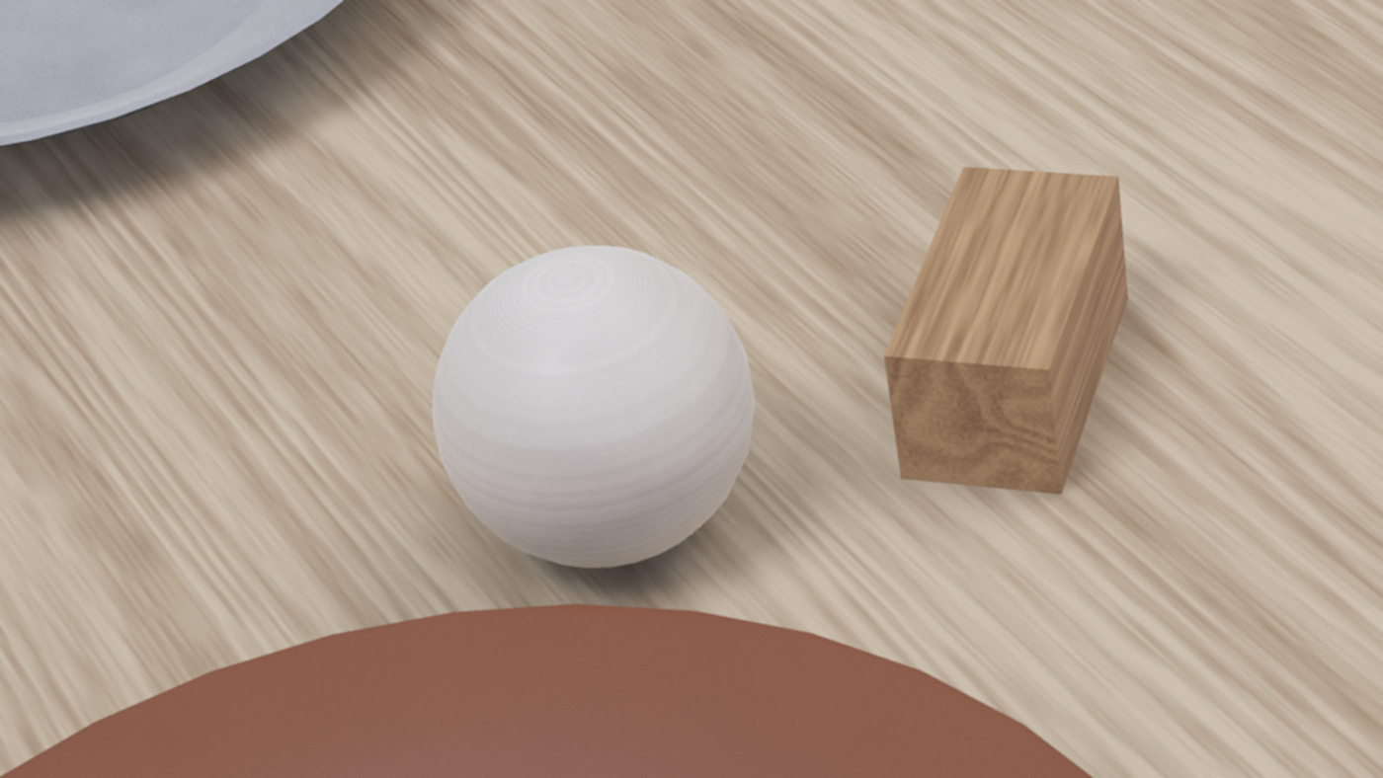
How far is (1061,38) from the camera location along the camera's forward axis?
679mm

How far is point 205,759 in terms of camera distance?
524 mm

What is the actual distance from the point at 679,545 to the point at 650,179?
11.4cm

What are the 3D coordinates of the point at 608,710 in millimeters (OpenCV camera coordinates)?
(-13, 52, 521)

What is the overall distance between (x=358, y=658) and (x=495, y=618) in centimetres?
2.4

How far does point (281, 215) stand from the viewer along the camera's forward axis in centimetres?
66.9

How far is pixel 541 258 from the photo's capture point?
55.2 centimetres

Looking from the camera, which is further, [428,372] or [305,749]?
[428,372]

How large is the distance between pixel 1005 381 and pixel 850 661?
0.065 metres

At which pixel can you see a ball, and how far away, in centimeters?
[593, 406], 53.2 centimeters

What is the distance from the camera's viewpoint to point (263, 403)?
2.035 ft

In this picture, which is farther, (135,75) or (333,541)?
(135,75)

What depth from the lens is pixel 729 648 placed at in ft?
1.717

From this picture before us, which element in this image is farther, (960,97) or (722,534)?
(960,97)

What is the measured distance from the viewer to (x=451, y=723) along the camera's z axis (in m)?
0.525

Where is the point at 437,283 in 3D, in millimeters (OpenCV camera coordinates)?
(-51, -21, 642)

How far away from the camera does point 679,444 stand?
1.761ft

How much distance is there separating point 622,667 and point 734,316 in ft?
0.371
